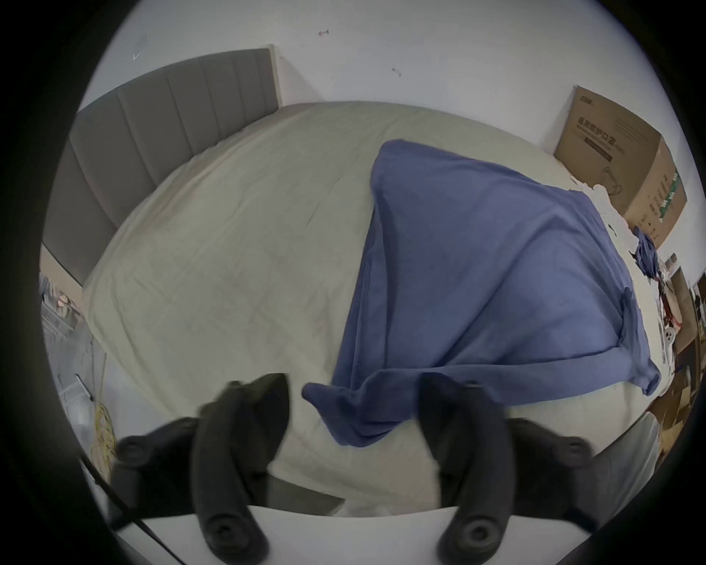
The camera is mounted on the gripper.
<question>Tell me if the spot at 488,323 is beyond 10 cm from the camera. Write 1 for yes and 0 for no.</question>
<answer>1</answer>
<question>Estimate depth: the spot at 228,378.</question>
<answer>Its depth is about 13.1 cm.</answer>
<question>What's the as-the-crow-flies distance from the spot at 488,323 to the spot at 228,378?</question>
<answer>Close to 21.9 cm.</answer>
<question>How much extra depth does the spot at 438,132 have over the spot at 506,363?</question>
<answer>By about 31.1 cm.</answer>
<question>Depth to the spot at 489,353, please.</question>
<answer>The depth is 14.1 cm.</answer>
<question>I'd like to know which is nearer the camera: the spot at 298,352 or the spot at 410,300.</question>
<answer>Looks like the spot at 298,352.</answer>
